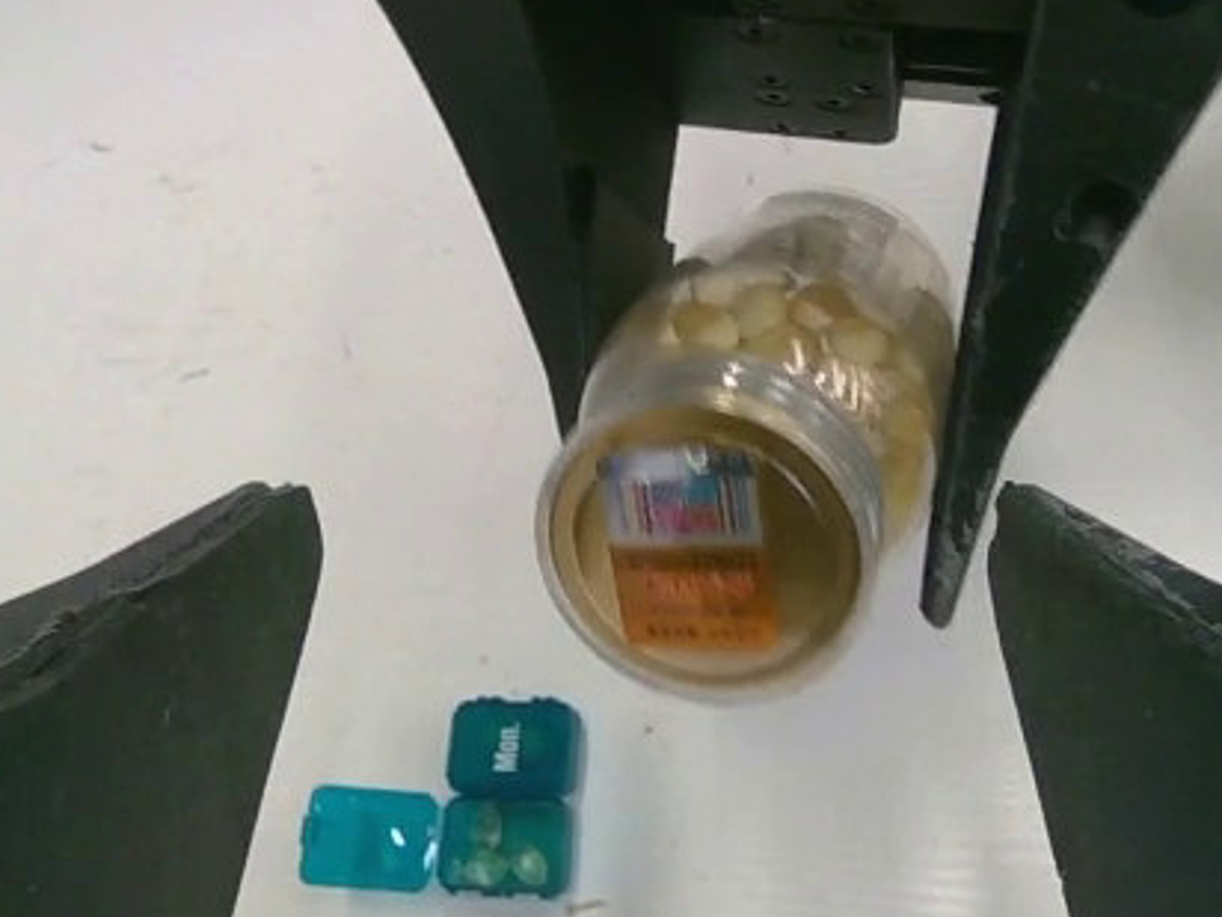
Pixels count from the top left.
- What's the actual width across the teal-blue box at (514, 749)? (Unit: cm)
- Approx. 2.9 centimeters
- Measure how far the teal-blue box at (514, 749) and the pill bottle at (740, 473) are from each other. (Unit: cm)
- Approx. 25.8 centimeters
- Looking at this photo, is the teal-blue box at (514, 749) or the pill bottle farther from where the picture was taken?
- The teal-blue box
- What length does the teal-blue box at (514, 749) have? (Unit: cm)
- Approx. 4.2 centimeters
